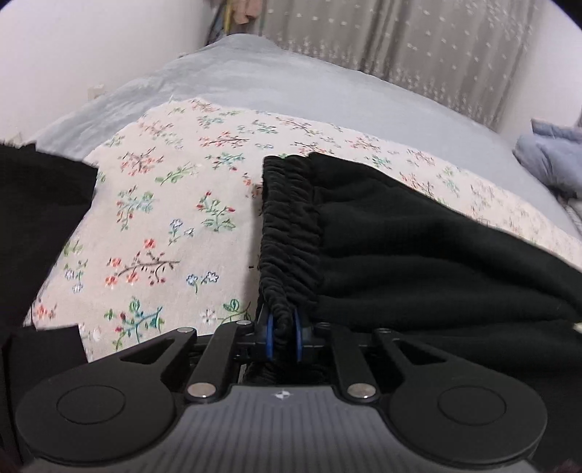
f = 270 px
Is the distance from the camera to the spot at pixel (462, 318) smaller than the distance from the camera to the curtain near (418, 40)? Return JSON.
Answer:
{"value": true}
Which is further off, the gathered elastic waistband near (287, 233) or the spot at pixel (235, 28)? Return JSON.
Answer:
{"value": "spot at pixel (235, 28)"}
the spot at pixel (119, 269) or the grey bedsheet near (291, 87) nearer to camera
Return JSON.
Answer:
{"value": "spot at pixel (119, 269)"}
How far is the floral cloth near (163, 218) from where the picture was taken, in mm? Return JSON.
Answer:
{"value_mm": 209}
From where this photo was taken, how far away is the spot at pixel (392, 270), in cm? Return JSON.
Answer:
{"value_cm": 17.6}
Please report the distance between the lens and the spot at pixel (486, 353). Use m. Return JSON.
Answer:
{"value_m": 0.140}
